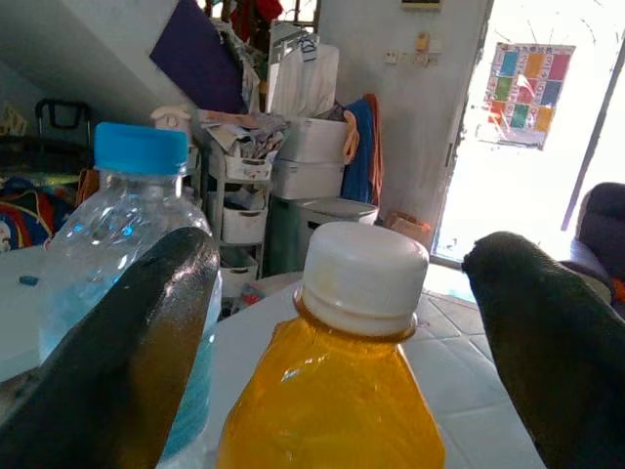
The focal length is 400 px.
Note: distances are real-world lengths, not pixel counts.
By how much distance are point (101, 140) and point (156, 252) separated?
0.262 ft

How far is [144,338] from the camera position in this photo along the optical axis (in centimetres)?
6.1

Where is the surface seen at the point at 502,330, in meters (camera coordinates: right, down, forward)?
(0.041, 0.021, 0.084)

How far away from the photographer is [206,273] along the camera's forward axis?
0.089 metres

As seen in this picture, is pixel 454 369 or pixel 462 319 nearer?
pixel 454 369

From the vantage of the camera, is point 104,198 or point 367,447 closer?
point 367,447

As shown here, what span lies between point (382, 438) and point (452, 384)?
0.356 meters

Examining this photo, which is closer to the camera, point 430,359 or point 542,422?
point 542,422

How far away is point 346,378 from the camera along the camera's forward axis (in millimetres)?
86

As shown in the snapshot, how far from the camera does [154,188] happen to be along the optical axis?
0.145 metres

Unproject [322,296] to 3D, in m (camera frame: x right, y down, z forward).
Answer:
(0.003, 0.014, 0.083)

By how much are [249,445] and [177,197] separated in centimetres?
9.4

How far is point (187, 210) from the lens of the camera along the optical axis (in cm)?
15.3

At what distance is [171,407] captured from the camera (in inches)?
2.88

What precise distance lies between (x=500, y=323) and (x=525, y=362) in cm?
1.0

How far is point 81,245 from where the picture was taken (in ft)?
0.458

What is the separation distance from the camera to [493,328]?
3.43 inches

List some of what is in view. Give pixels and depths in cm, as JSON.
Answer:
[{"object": "orange juice bottle", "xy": [336, 392], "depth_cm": 8.6}, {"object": "white cap", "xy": [362, 276], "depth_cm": 7.9}]
